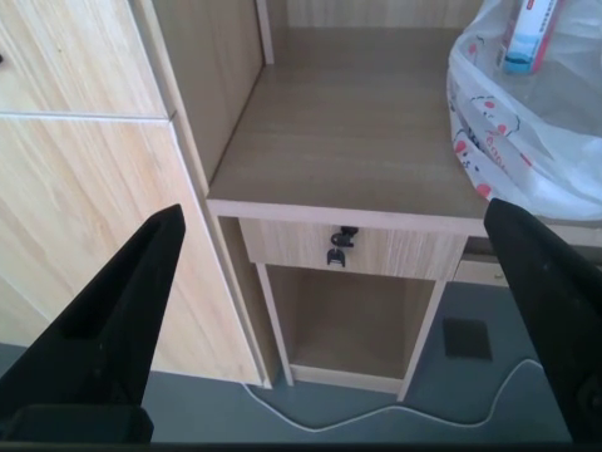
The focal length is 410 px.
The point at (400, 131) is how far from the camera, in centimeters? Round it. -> 51 cm, roughly.
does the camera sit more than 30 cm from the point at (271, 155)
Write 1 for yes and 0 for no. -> 1
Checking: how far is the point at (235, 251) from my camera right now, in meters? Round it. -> I'd say 0.56 m.
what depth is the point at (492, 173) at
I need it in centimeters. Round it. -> That's 41 cm.
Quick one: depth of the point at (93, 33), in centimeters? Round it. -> The point at (93, 33) sits about 33 cm away.
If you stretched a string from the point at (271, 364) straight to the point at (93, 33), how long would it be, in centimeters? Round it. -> About 70 cm, straight-line.
